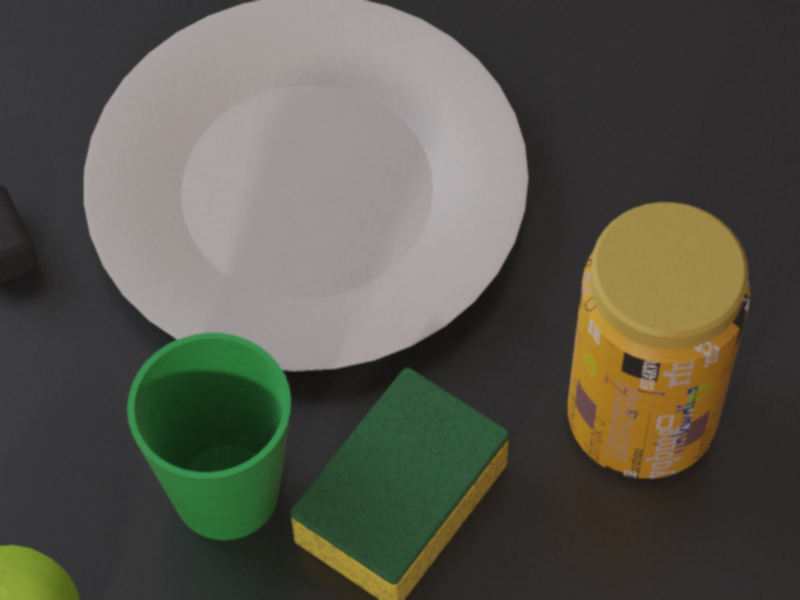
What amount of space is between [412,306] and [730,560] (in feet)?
0.659

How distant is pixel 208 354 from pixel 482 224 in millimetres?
183

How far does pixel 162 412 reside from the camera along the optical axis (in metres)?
1.020

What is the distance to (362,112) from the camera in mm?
1166

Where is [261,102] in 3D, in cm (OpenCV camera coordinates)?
(-7.4, -10.5, 117.0)

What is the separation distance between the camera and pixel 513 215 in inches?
43.95

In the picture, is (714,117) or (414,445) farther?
(714,117)

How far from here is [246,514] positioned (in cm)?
102.3

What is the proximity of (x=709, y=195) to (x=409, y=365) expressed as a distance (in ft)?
0.608

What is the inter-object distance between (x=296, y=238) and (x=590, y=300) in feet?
0.706

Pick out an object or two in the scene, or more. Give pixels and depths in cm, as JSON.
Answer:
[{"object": "plate", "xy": [306, 180], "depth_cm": 114.5}, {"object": "sponge", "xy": [400, 486], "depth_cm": 102.4}]

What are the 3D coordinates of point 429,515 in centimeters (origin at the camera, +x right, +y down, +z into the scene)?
(1.4, 10.0, 101.7)

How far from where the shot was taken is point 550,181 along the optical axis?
3.766ft

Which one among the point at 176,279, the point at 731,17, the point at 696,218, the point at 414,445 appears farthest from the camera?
the point at 731,17

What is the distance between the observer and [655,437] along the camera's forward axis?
1.018m

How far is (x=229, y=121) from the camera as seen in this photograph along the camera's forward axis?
1164 mm

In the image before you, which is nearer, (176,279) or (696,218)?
(696,218)

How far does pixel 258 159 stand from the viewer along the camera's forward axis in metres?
1.152
